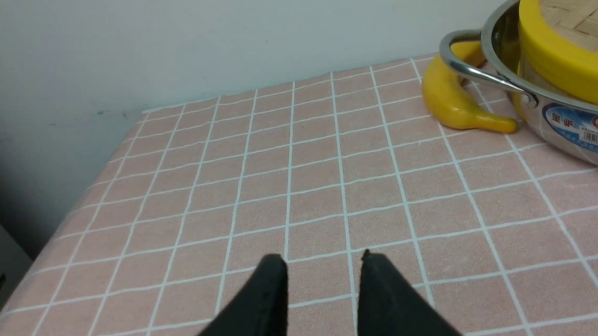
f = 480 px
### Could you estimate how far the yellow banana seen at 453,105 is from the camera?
15.9 in.

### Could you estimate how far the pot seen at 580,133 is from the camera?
12.2 in.

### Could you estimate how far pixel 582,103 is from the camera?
11.4 in.

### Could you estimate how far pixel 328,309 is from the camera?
11.8 in.

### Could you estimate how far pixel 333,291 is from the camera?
12.2 in.

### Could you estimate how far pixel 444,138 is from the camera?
16.1 in.

